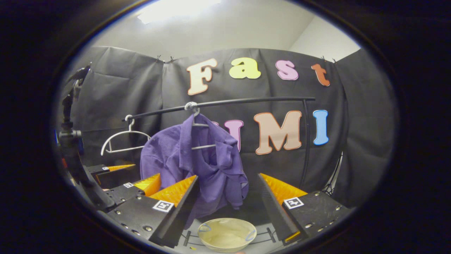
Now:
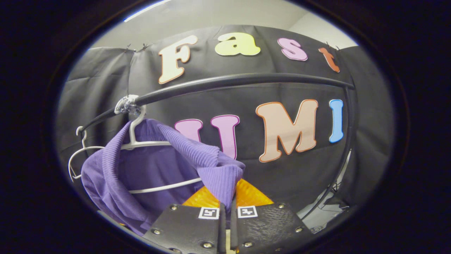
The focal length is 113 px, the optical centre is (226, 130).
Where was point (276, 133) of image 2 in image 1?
[268, 133]
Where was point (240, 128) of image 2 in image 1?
[244, 129]
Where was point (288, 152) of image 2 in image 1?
[277, 149]
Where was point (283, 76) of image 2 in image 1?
[258, 99]
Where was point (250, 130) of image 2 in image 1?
[251, 131]
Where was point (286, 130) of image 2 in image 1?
[275, 132]
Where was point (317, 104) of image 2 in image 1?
[301, 114]
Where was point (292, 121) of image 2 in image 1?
[280, 126]
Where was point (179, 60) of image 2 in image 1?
[203, 78]
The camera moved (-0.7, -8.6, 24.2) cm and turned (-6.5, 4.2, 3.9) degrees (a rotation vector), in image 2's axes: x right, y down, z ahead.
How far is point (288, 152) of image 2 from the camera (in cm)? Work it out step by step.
In image 1: (277, 149)
Lens distortion: too large to triangulate
Estimated depth ≈ 48.9 cm
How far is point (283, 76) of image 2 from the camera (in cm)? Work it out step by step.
In image 1: (258, 99)
Lens distortion: too large to triangulate
Estimated depth ≈ 13.6 cm
